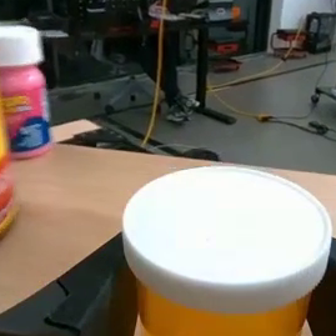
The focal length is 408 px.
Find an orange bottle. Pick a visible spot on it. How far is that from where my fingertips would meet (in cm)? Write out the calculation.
Where the fingertips would meet: at (223, 243), depth: about 10.9 cm
Orange bottle: at (226, 286), depth: about 7.1 cm
Forward = object depth - fingertip depth = 7.1 - 10.9 = -3.8 cm
Right of the fingertips: about -0.3 cm
Down from the fingertips: about 0.1 cm
Straight-line distance = sqrt(forward^2 + right^2 + down^2) = sqrt((-3.8)^2 + (-0.3)^2 + 0.1^2) = 3.8 cm
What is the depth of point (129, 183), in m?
0.24
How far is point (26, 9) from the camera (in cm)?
325.8
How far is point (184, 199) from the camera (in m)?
0.09
